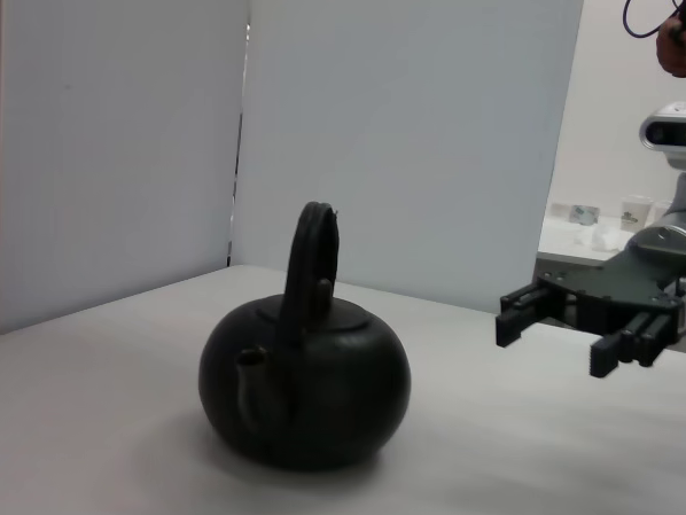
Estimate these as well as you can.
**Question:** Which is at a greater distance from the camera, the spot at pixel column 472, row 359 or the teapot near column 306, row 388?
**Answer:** spot at pixel column 472, row 359

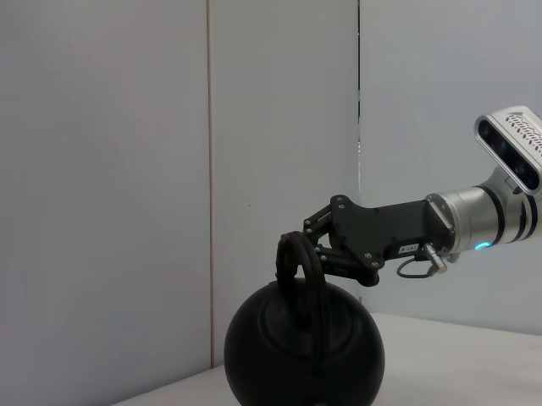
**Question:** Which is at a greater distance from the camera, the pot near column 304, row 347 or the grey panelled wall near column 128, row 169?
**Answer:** grey panelled wall

